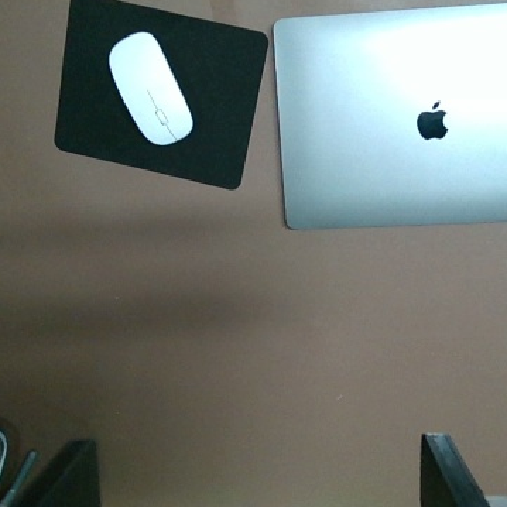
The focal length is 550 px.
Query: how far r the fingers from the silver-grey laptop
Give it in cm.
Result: around 44.9 centimetres
